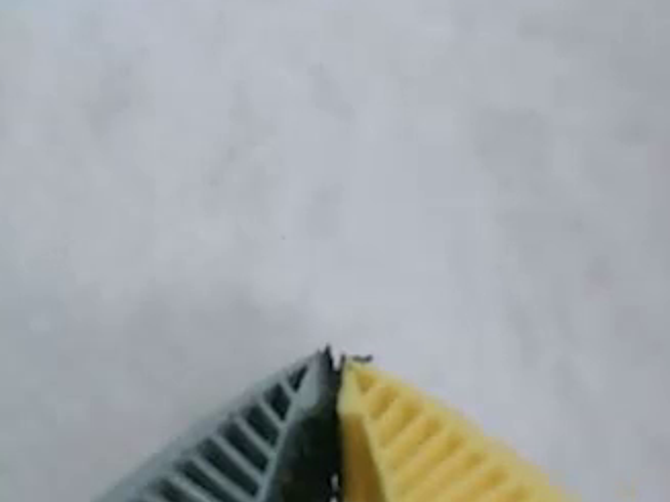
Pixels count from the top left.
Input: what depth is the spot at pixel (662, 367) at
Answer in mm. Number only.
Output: 157
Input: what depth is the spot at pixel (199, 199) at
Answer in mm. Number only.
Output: 167
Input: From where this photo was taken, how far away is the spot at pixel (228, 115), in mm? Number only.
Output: 172
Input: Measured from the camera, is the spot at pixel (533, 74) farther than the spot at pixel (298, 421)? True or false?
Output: true
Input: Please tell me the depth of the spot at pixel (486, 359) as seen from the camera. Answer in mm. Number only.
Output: 158
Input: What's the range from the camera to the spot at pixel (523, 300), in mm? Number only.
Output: 161
